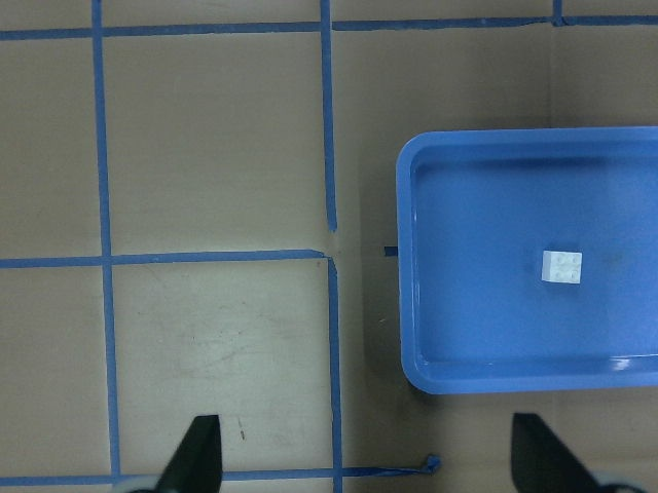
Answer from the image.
How far from the camera would you say point (208,66) is?

50.4 cm.

From the camera, how far is point (152,369)?

51.4 cm.

Can you measure point (208,66) to point (507,131)?

31.7 cm.

Find the depth of point (507,131).

47.5 cm.

Tell me how far into the scene point (155,209) sits, measured from the camera.

50.9 cm.

